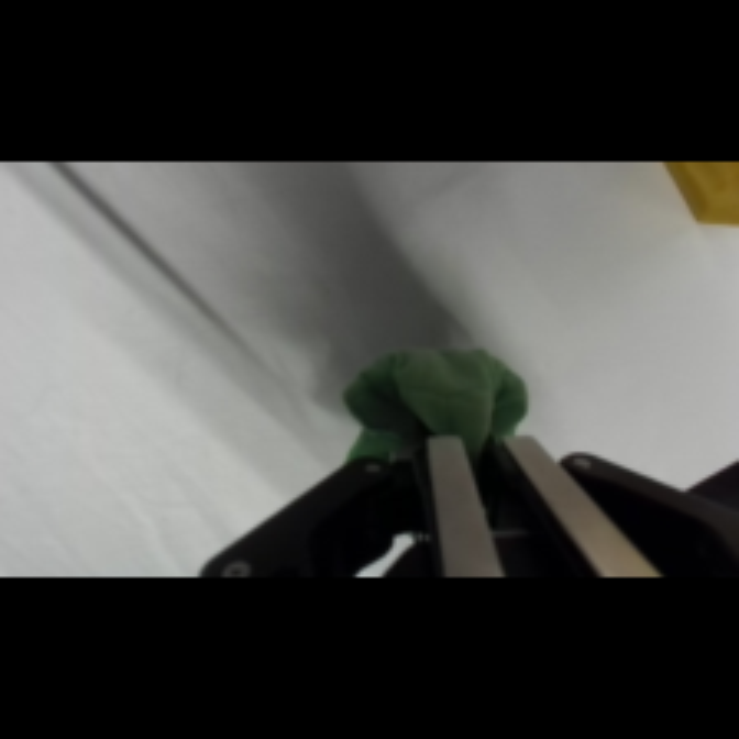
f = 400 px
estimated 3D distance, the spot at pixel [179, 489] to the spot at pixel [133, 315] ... 113 mm
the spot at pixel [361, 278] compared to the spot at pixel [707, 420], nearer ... the spot at pixel [361, 278]
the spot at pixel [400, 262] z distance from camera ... 203 mm
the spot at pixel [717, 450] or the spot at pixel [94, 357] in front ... the spot at pixel [94, 357]
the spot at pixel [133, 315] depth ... 208 mm
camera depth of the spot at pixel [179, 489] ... 252 mm
